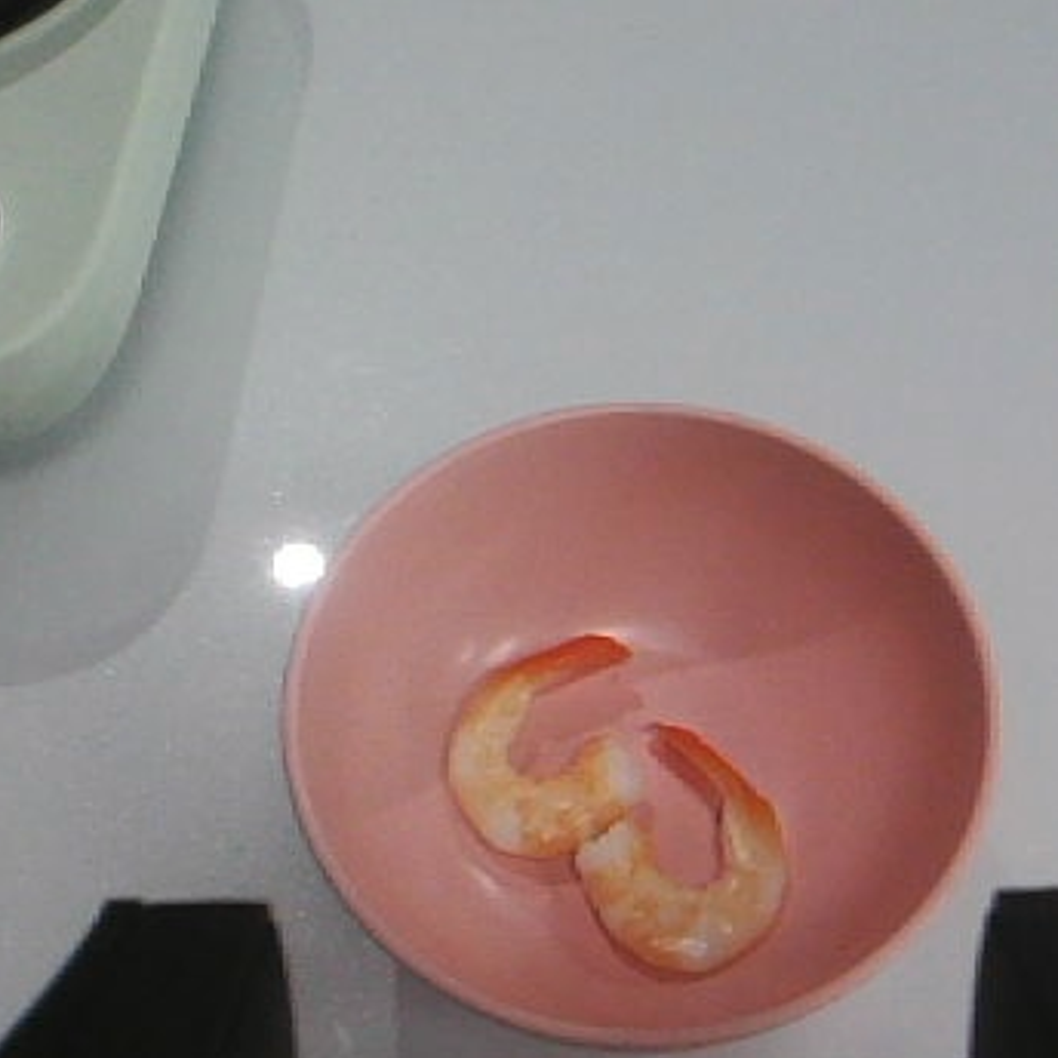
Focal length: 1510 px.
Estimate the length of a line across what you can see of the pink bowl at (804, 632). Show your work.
True size ≈ 13.3 cm
Opposite edges: (284, 725), (994, 725)
Size in the image = 994 - 284 = 710 px
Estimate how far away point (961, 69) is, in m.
0.459
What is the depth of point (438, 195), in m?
0.434
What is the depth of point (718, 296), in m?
0.415
